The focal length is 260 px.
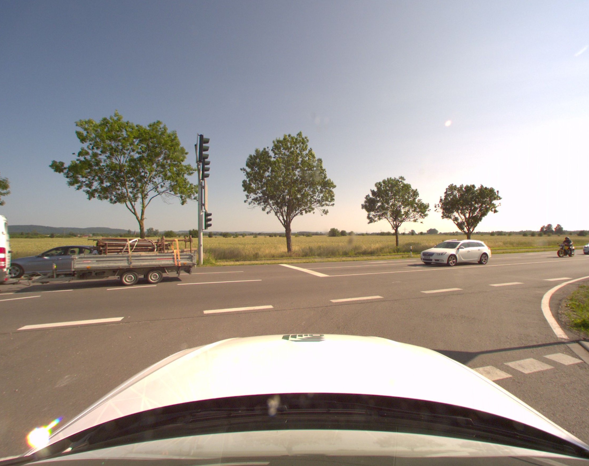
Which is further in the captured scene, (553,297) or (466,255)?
(466,255)

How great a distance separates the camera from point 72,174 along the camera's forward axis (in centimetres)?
1969

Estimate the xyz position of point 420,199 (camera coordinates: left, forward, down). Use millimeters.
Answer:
(-15423, 31212, -4057)

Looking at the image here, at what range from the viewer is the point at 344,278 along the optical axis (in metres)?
10.0

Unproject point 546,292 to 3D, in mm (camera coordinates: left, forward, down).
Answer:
(-7264, 7238, 1680)

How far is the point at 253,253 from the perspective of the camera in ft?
91.2

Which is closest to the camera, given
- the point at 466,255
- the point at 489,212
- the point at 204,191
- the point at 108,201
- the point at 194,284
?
the point at 194,284

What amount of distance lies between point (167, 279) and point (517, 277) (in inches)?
535

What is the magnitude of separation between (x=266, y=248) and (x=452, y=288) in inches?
1027

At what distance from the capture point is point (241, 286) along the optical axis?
8.64 meters

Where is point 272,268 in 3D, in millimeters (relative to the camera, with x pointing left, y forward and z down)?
(1228, 14253, 1957)

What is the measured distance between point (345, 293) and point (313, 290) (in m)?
0.97

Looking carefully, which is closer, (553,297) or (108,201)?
(553,297)

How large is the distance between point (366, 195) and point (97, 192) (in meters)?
28.8

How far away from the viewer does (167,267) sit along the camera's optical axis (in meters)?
9.79

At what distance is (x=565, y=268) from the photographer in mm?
12712

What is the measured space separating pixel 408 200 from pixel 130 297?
1336 inches

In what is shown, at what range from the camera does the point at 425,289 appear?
7663mm

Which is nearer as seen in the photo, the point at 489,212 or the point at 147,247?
the point at 147,247

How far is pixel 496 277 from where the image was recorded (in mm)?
10119

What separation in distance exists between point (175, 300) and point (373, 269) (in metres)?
9.62

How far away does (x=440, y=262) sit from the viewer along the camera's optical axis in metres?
14.6

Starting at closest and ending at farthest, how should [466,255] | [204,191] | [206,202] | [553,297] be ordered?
[553,297] → [466,255] → [204,191] → [206,202]
